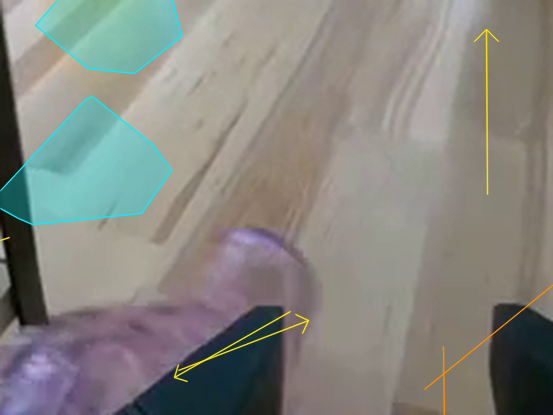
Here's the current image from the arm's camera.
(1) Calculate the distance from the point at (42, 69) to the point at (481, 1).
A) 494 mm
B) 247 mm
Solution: B
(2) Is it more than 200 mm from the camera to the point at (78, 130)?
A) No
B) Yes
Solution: B
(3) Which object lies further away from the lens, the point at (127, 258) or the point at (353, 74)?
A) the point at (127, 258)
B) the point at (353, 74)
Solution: B
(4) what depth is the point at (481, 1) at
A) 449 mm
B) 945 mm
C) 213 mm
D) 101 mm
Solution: A
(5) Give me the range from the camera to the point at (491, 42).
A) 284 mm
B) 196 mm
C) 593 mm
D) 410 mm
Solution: D
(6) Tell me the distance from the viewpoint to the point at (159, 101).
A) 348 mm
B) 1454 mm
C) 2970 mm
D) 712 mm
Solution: A
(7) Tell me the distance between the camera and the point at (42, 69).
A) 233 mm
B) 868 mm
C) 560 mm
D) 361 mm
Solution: D
